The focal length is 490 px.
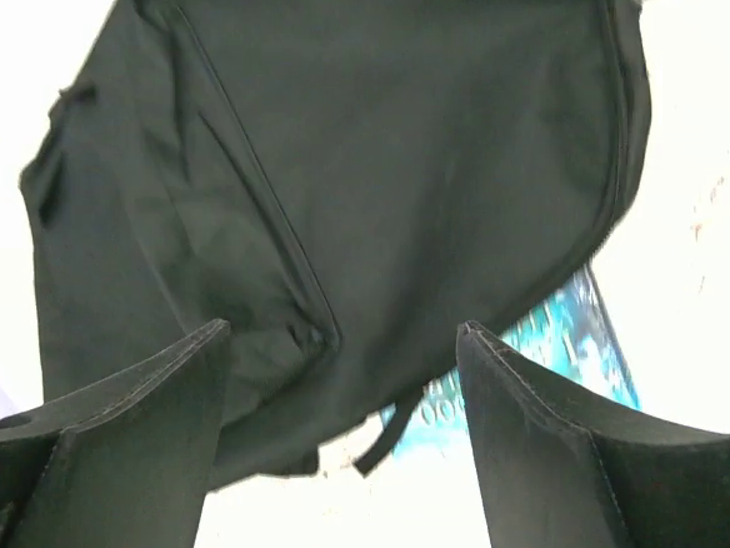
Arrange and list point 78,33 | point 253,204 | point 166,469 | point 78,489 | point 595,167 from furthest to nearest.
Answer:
point 78,33 > point 253,204 > point 595,167 > point 166,469 > point 78,489

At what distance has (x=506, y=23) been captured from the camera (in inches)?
8.56

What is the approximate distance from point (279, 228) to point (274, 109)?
0.068 meters

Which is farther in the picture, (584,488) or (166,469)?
(166,469)

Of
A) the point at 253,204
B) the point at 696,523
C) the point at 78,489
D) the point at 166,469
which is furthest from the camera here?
the point at 253,204

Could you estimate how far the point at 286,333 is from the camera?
0.795 ft

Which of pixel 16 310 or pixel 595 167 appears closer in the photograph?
pixel 595 167

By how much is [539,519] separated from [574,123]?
0.540 ft

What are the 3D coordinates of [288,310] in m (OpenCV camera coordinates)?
(-0.039, 0.019, 0.248)

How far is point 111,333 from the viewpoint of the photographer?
31.7 centimetres

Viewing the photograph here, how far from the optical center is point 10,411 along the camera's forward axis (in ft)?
1.481

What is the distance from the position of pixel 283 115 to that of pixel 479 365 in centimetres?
19.5

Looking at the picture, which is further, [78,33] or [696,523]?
[78,33]

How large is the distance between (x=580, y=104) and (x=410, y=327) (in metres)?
0.117

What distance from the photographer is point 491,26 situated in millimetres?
221

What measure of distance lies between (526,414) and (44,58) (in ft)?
1.722

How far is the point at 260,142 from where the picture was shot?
0.269 metres

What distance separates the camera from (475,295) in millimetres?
206

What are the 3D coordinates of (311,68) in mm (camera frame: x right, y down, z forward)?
(-29, -112, 264)

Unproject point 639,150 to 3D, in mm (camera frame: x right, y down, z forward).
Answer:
(109, -49, 192)

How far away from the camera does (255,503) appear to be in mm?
377

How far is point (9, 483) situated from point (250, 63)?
0.868 ft

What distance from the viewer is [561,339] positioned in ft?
0.937
